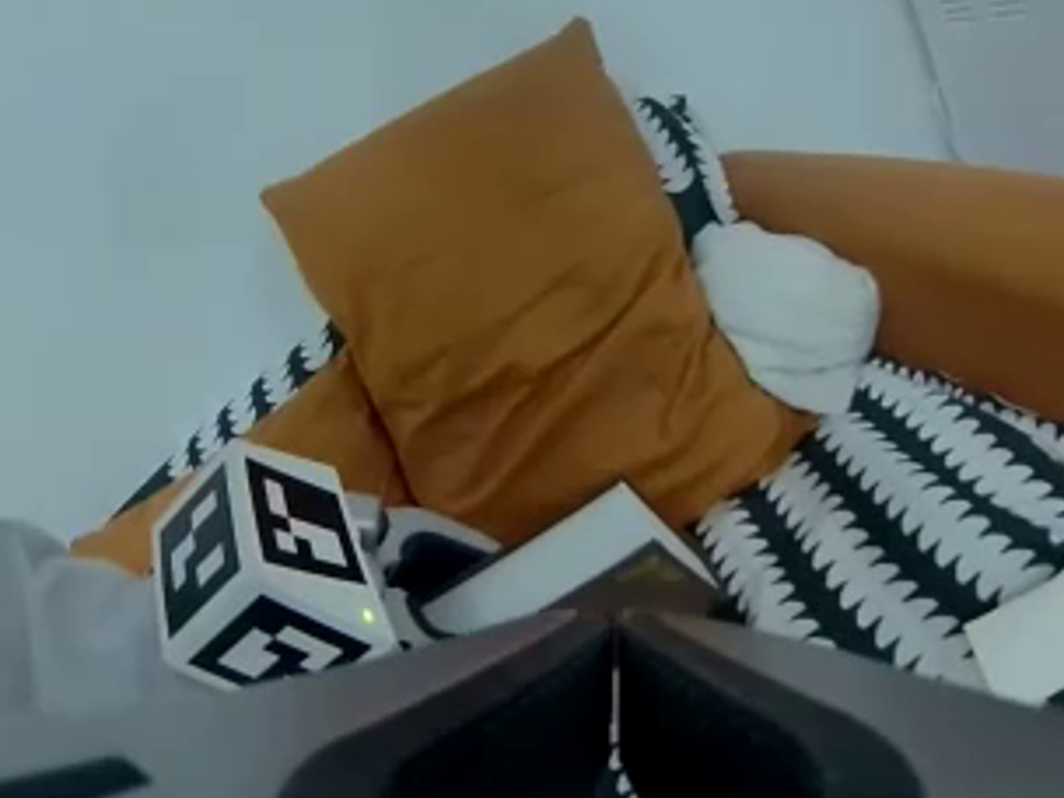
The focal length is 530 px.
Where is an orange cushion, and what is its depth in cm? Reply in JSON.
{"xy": [498, 260], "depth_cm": 45.1}
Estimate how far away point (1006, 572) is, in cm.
26.5
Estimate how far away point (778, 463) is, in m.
0.435
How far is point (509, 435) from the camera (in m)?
0.444
